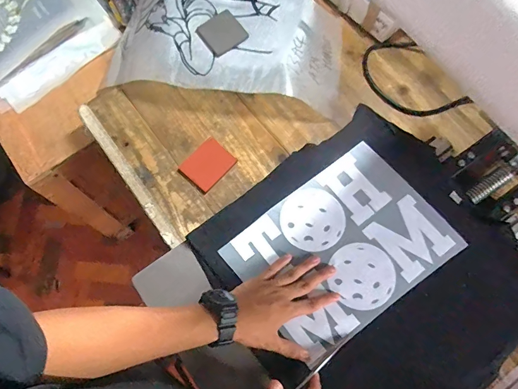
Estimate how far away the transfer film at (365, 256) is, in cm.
53.5
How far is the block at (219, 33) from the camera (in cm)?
71.5
